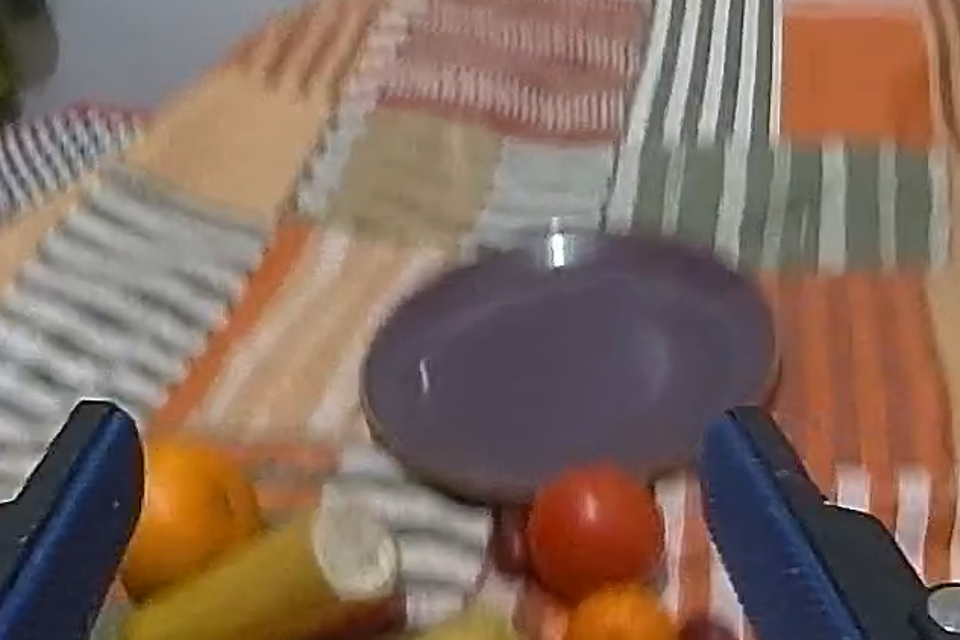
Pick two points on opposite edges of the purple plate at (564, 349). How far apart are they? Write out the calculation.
True size ≈ 18.9 cm
Edge pixels: (363, 399), (771, 321)
Size in the image = √((771 − 363)² + (399 − 321)²) = 415 px
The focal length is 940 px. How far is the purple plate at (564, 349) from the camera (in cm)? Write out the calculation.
Distance = focal length × true size / size in the image = 940 × 18.9 / 415 = 42.8 cm
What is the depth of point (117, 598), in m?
0.329
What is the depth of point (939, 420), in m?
0.339
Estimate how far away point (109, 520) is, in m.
0.104
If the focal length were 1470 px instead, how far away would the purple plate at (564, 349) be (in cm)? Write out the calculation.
Distance = focal length × true size / size in the image = 1470 × 18.9 / 415 = 66.9 cm
